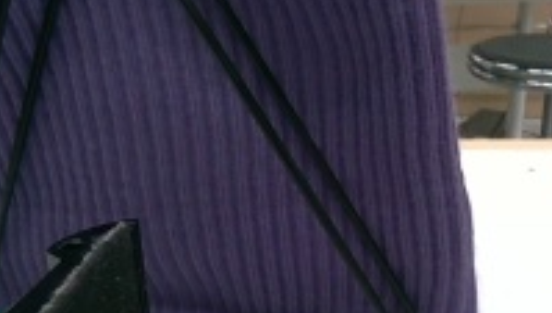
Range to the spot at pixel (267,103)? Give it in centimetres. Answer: roughly 21.3 cm
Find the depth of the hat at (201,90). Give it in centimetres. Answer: roughly 21.6 cm
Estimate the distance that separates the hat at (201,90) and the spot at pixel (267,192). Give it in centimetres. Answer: roughly 4.3 cm
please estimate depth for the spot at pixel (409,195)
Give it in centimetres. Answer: roughly 21.1 cm
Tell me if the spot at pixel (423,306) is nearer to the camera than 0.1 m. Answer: no
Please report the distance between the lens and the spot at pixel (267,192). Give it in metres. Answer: roughly 0.224 m
